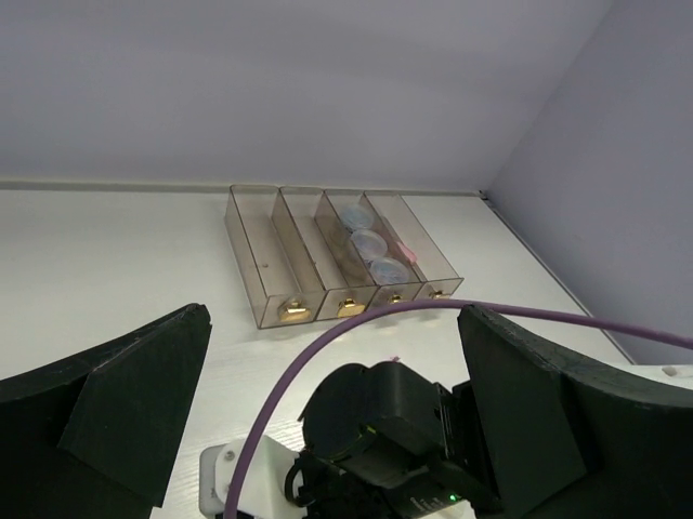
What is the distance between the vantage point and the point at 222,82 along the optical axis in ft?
2.057

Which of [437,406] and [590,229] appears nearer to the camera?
[437,406]

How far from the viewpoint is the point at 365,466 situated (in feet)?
0.739

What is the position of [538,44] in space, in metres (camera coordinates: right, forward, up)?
(0.363, 0.806, 0.425)

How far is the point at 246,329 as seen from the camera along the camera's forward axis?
0.530 m

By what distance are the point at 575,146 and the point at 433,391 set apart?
82.1 cm

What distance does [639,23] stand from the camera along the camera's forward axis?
760 millimetres

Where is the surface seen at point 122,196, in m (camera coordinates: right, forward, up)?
(-0.333, 0.619, 0.102)

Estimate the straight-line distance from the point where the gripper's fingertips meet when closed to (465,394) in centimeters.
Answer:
17.0

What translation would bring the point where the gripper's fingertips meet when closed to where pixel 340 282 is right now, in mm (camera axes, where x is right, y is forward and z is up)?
(-8, 496, -10)

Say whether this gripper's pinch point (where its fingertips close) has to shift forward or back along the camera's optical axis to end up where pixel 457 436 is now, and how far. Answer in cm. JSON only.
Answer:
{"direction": "forward", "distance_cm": 9.8}

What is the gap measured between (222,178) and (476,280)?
1.615 feet

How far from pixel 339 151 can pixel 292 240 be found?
10.16 inches

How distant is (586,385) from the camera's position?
74mm

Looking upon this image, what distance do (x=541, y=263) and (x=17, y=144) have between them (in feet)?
3.078

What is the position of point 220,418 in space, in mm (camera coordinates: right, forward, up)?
(-135, 439, -160)

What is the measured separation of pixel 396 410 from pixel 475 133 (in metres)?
0.828

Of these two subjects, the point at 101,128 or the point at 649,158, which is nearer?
the point at 101,128

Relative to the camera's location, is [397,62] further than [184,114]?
Yes

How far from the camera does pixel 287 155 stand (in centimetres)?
76.6

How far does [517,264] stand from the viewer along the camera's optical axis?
86.3 cm

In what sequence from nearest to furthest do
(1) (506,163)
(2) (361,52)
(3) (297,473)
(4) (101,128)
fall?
(3) (297,473) < (4) (101,128) < (2) (361,52) < (1) (506,163)

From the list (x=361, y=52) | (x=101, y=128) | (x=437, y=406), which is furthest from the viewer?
(x=361, y=52)

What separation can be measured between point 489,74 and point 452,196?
0.909 ft

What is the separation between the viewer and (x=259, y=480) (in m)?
0.262

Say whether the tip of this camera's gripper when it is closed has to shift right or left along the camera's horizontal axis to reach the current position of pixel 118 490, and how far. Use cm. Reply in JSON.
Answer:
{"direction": "left", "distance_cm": 4.6}

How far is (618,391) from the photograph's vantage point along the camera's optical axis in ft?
0.225
